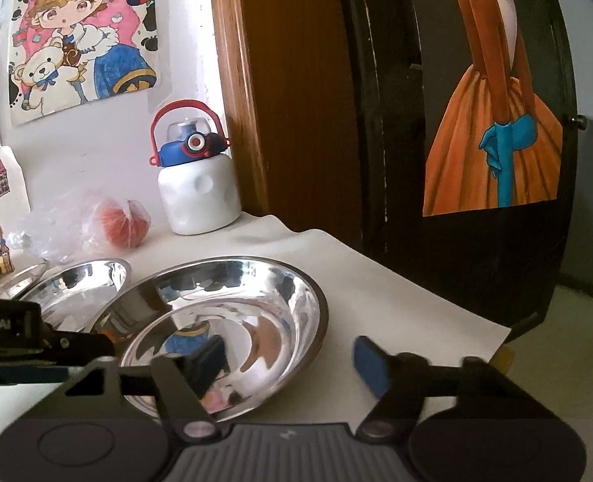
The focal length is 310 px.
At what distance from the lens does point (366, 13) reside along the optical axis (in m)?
0.433

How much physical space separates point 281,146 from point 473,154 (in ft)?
1.453

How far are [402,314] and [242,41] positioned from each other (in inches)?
15.70

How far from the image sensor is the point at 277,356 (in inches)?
6.14

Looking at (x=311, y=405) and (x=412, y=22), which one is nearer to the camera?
(x=311, y=405)

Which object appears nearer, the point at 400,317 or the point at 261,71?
the point at 400,317

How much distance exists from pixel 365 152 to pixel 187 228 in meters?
0.342

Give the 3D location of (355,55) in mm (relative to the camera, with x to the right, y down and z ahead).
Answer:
(105, -335, 465)

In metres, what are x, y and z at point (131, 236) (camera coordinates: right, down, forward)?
(-0.221, -0.010, 0.365)

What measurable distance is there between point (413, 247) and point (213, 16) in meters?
0.592

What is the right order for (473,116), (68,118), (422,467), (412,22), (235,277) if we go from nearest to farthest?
(422,467)
(235,277)
(68,118)
(412,22)
(473,116)

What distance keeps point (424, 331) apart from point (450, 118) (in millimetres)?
535

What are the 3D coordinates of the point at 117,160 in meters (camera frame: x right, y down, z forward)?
(-0.283, -0.135, 0.411)

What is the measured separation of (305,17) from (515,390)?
0.526 m

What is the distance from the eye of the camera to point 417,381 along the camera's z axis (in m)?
0.073

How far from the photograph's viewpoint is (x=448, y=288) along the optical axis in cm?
70.1

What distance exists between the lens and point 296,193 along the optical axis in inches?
18.63

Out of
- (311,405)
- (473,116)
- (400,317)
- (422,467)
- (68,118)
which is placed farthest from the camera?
(473,116)

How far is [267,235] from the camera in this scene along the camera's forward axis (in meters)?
0.357

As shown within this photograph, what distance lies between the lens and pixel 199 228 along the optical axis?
390 millimetres

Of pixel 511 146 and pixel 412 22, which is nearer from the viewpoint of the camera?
pixel 412 22

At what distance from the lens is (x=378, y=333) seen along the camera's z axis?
0.180 metres

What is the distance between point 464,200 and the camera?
0.615 metres
